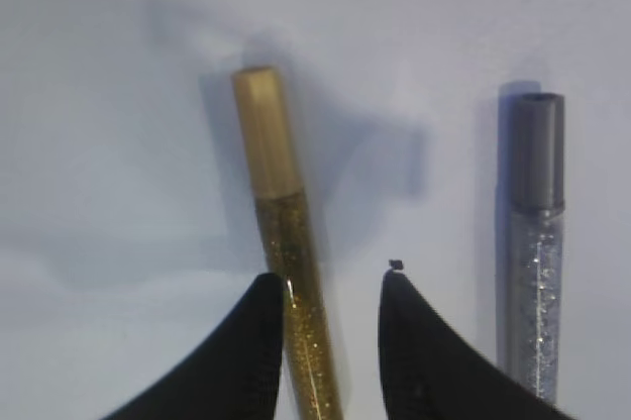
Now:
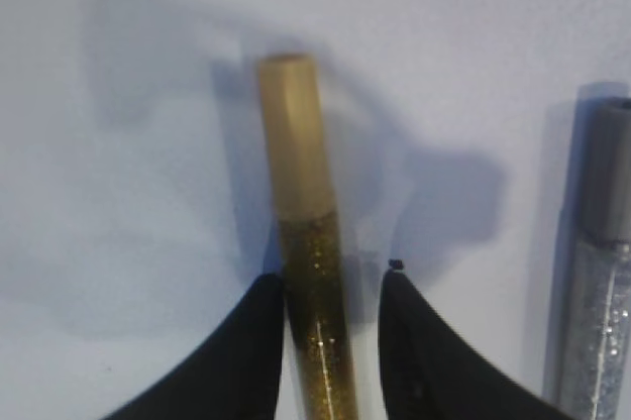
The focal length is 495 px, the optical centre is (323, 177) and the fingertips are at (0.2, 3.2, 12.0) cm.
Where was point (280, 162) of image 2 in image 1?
[255, 153]
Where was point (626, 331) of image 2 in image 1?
[556, 285]
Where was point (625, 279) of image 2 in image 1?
[549, 240]
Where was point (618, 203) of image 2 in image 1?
[536, 177]
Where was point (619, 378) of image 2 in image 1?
[555, 327]
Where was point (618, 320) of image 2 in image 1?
[548, 276]
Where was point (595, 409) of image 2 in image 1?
[538, 356]
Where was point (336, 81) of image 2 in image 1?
[298, 85]
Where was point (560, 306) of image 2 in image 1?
[503, 269]
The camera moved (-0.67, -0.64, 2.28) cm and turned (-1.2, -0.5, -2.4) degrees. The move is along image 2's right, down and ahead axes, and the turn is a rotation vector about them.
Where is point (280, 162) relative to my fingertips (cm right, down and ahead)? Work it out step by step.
Match in image 1: (255, 153)
Lens distortion: small
Corrected for the turn = (255, 153) rotated by (1.2, 0.5, 2.4) degrees = (261, 140)
Parallax in y = 140 − 162 = -22 px
Pixels from centre = 140 − 177 = -37 px
Depth = (focal length × move down − pixels from centre × move ahead) / parallax = (495 × (-0.64) − (-37) × 2.28) / (-22) = (-316.8 − (-84.36)) / (-22) = -232.44 / (-22) = 10.6 cm
Right of the camera = (x − centre x) × depth / focal length = (280 − 323) × 10.6 / 495 = -0.9 cm
Down from the camera = (y − centre y) × depth / focal length = (162 − 177) × 10.6 / 495 = -0.3 cm
Offset = (right, down, depth) − fingertips = (-0.9, -0.3, 10.6) − (0.2, 3.2, 12.0) = (-1.1, -3.5, -1.4) cm
Between the fingers? no
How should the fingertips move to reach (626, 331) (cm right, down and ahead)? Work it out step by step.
Match in image 1: (556, 285)
Lens distortion: small
Corrected for the turn = (556, 285) rotated by (1.2, 0.5, 2.4) degrees = (556, 284)
Parallax in x = 556 − 626 = -70 px
Pixels from centre = 556 − 323 = 233 px
Depth = (focal length × move right − pixels from centre × move ahead) / parallax = (495 × (-0.67) − 233 × 2.28) / (-70) = (-331.65 − 531.24) / (-70) = -862.89 / (-70) = 12.3 cm
Right of the camera = (x − centre x) × depth / focal length = (626 − 323) × 12.3 / 495 = 7.5 cm
Down from the camera = (y − centre y) × depth / focal length = (331 − 177) × 12.3 / 495 = 3.8 cm
Offset = (right, down, depth) − fingertips = (7.5, 3.8, 12.3) − (0.2, 3.2, 12.0) = (7.3, 0.6, 0.3) cm
Between the fingers? no
